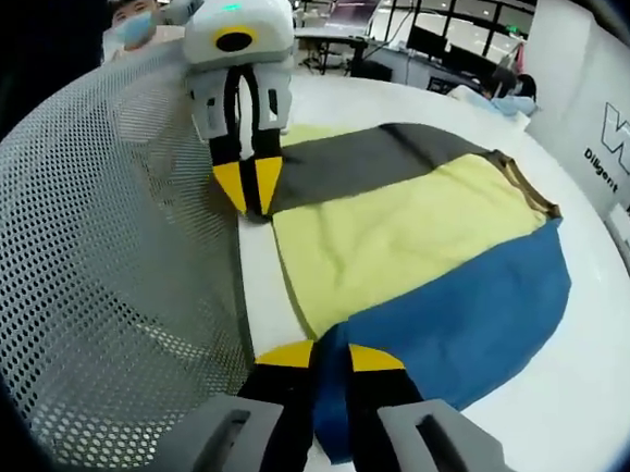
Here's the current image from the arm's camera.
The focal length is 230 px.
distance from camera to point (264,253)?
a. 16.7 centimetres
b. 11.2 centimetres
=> a
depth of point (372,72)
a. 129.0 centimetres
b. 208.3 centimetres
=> b
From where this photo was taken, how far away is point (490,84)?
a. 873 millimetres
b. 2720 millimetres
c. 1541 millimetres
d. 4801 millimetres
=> c
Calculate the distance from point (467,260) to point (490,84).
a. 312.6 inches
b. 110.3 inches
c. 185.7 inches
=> b
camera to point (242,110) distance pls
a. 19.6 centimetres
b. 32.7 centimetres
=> b
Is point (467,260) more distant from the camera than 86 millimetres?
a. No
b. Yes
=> b
